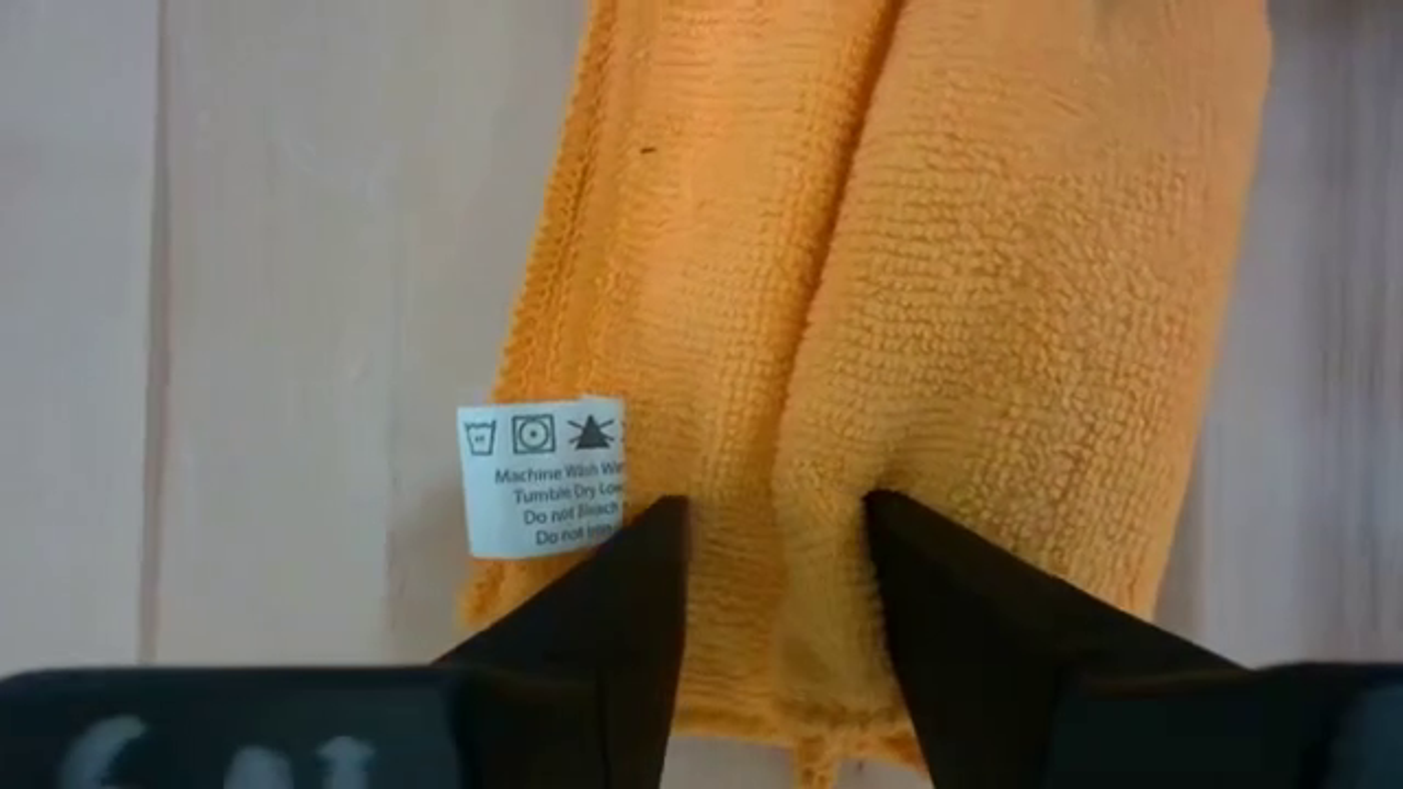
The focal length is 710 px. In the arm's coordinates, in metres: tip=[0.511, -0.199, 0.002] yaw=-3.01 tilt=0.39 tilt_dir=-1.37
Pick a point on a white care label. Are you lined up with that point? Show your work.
White care label: at (540, 476)
Where the gripper would land: (772, 524)
Error right in the picture ≈ -0.036 m
Error up in the picture ≈ 0.008 m
Picture right, in the arm's axes = (cos(yaw), sin(yaw)) = (cos(-3.01), sin(-3.01)) = (-0.991, -0.131)
Picture up, in the arm's axes = (-sin(yaw), cos(yaw)) = (0.131, -0.991)
Move = error right × picture right + error up × picture up = -0.036 × (-0.991, -0.131) + 0.008 × (0.131, -0.991) = (0.037, -0.003) m
Goal = tip + move = (0.511, -0.199) + (0.037, -0.003) = (0.548, -0.202) m
Length of the move = √(0.037² + (-0.003)²) = 0.037 m
Lined up (within 0.02 m)? 0.037 ≥ 0.02, so no
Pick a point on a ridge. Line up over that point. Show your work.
Ridge: at (772, 439)
Where the gripper would land: (772, 524)
Error right in the picture ≈ 0.000 m
Error up in the picture ≈ 0.013 m
Picture right, in the arm's axes = (cos(yaw), sin(yaw)) = (cos(-3.01), sin(-3.01)) = (-0.991, -0.131)
Picture up, in the arm's axes = (-sin(yaw), cos(yaw)) = (0.131, -0.991)
Move = error right × picture right + error up × picture up = 0.000 × (-0.991, -0.131) + 0.013 × (0.131, -0.991) = (0.002, -0.013) m
Goal = tip + move = (0.511, -0.199) + (0.002, -0.013) = (0.513, -0.212) m
Length of the move = √(0.002² + (-0.013)²) = 0.013 m
Lined up before the move (within 0.02 m)? 0.013 < 0.02, so yes
